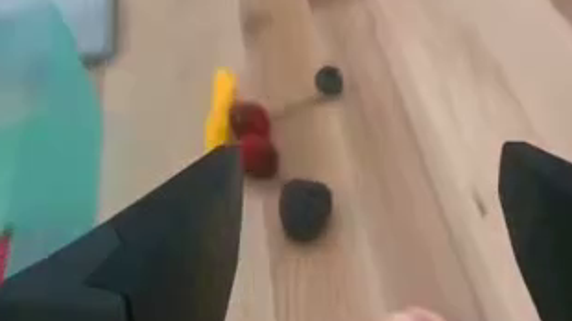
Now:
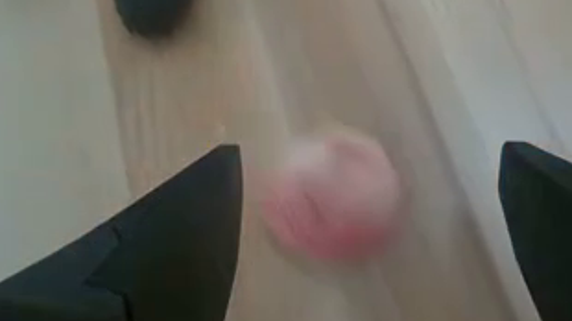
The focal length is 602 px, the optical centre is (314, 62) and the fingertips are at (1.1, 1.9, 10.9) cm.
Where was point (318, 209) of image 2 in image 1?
out of view
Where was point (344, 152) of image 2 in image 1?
out of view
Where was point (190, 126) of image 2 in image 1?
[321, 305]
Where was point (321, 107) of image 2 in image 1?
[408, 295]
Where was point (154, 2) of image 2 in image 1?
[304, 220]
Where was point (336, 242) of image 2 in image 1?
out of view
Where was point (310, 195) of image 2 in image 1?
out of view
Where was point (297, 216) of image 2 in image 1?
out of view
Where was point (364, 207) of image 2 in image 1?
out of view
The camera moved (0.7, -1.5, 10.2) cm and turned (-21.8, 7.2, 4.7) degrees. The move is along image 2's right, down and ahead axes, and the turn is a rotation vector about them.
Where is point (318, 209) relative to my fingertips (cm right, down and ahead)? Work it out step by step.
Match in image 1: out of view, so can't triangulate
Depth by eye ≈ 12.5 cm
Right of the camera = (x − centre x) × depth ÷ focal length = (318 − 314) × 12.5 ÷ 602 = 0.1 cm
Down from the camera = (y − centre y) × depth ÷ focal length = (209 − 62) × 12.5 ÷ 602 = 3.1 cm
From the fingertips = (right, down, depth) − fingertips = (0.1, 3.1, 12.5) − (1.1, 1.9, 10.9) = (-1.0, 1.2, 1.6) cm
Between the fingers? maybe
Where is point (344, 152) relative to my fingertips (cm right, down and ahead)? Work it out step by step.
Match in image 1: out of view, so can't triangulate
Depth by eye ≈ 12.9 cm
Right of the camera = (x − centre x) × depth ÷ focal length = (344 − 314) × 12.9 ÷ 602 = 0.6 cm
Down from the camera = (y − centre y) × depth ÷ focal length = (152 − 62) × 12.9 ÷ 602 = 1.9 cm
From the fingertips = (right, down, depth) − fingertips = (0.6, 1.9, 12.9) − (1.1, 1.9, 10.9) = (-0.5, 0.0, 2.0) cm
Between the fingers? no
